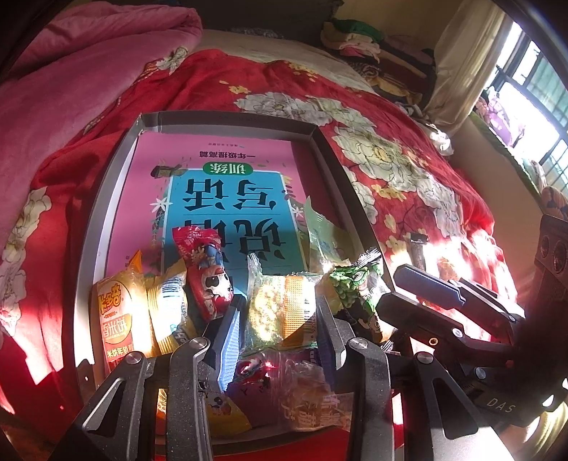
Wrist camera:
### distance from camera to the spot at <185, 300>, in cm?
Maybe 11.8 cm.

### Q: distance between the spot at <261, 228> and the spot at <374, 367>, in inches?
5.7 in

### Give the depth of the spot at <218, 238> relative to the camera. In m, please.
Around 0.147 m.

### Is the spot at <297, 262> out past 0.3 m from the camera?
No

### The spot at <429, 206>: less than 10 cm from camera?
No

